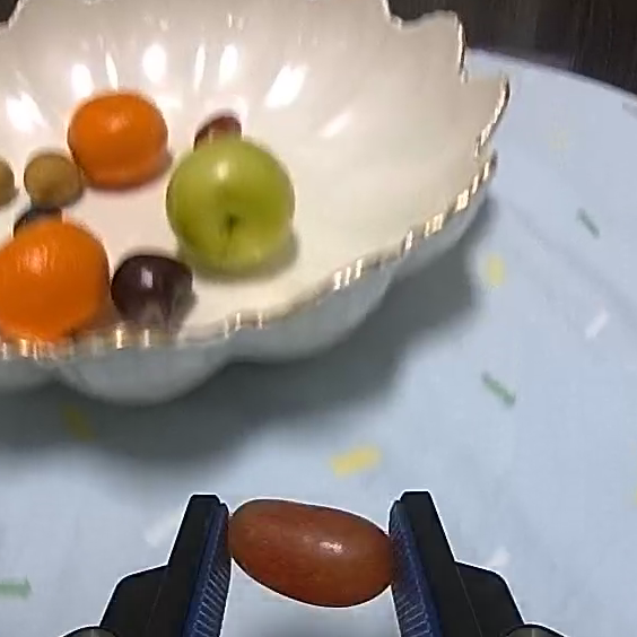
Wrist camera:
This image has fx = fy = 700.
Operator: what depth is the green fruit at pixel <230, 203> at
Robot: about 243 millimeters
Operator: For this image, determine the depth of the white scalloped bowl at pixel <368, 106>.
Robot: about 316 millimeters
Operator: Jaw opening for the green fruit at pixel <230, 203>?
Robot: about 47 millimeters
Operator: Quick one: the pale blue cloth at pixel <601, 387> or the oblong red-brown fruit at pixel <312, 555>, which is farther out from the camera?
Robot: the pale blue cloth
